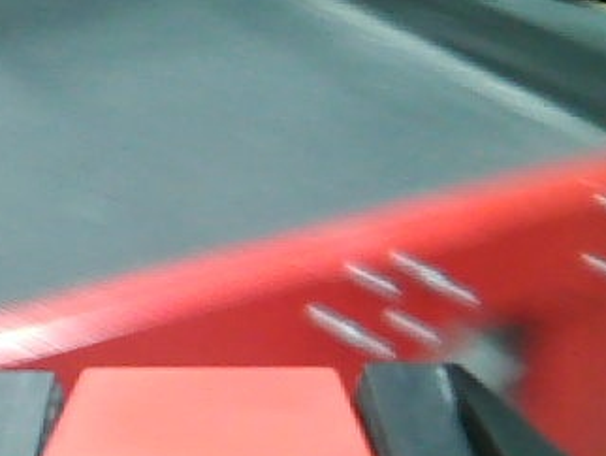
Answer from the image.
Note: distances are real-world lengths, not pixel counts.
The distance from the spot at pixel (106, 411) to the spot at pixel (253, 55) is 881 mm.
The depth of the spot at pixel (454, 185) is 742 mm.
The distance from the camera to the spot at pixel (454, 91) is 904 mm.
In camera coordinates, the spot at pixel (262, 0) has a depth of 1114 mm.
